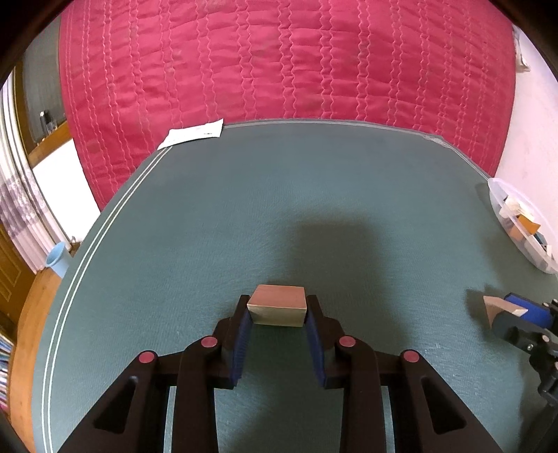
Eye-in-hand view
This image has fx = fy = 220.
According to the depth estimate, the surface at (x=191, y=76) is 379 mm from the camera.
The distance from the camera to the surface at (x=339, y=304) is 143 mm.
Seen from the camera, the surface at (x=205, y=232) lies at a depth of 197 mm.
